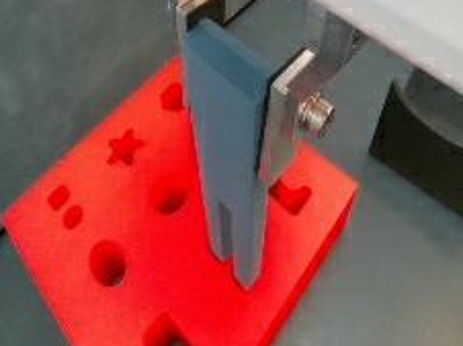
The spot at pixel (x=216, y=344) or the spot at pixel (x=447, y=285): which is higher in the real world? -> the spot at pixel (x=216, y=344)
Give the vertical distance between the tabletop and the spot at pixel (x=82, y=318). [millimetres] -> 50 mm
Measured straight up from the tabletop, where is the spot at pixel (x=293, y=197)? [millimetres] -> 41 mm
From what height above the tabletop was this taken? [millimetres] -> 278 mm
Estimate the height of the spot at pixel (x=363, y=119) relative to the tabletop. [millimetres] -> 0 mm
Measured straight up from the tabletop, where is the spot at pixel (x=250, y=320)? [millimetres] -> 49 mm
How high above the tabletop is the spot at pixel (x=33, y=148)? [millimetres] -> 32 mm
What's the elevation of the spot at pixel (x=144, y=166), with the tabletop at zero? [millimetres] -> 50 mm
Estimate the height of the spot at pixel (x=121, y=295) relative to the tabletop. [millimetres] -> 50 mm
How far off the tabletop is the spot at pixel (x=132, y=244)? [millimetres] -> 50 mm
